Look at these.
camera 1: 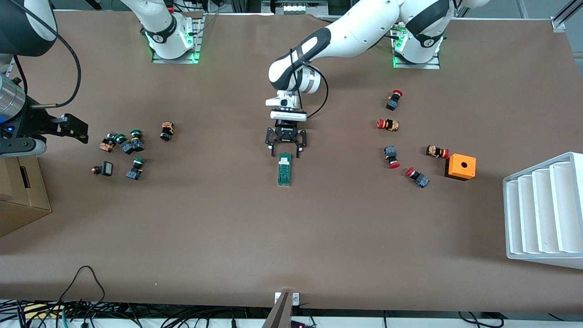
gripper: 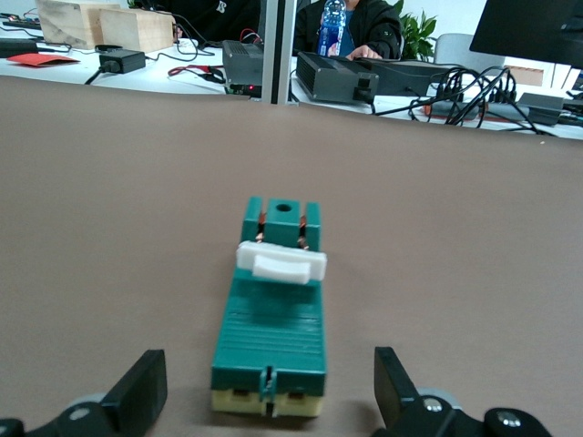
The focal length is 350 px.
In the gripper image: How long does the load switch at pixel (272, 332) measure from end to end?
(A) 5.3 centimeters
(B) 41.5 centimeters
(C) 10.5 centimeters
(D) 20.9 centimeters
(C)
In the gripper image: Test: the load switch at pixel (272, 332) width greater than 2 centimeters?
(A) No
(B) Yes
(B)
